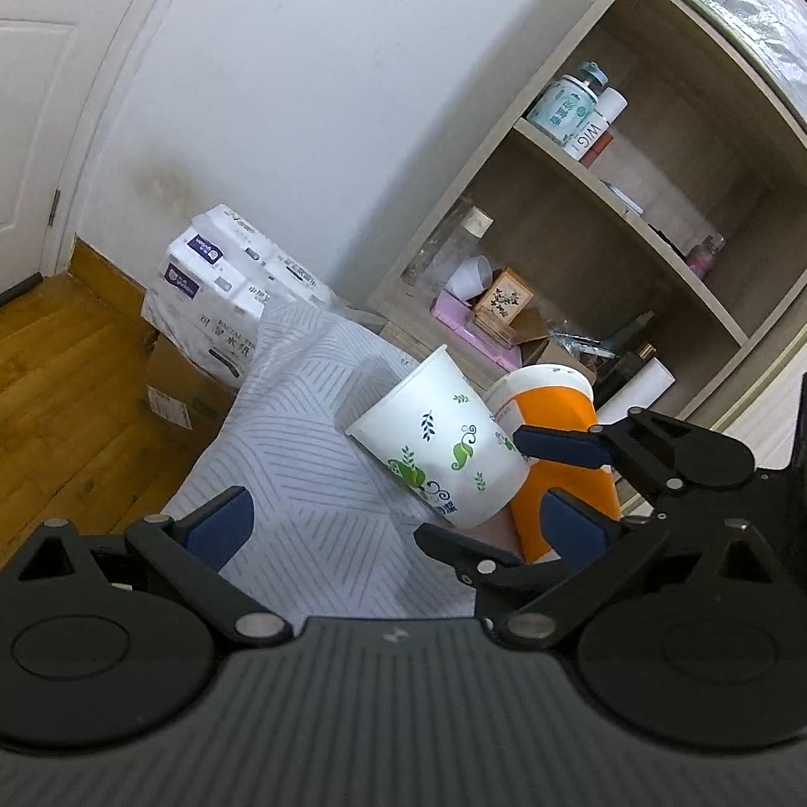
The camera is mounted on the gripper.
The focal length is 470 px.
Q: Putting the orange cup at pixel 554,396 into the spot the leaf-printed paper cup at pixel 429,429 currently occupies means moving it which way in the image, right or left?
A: left
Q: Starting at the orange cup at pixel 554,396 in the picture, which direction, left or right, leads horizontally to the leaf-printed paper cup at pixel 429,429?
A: left
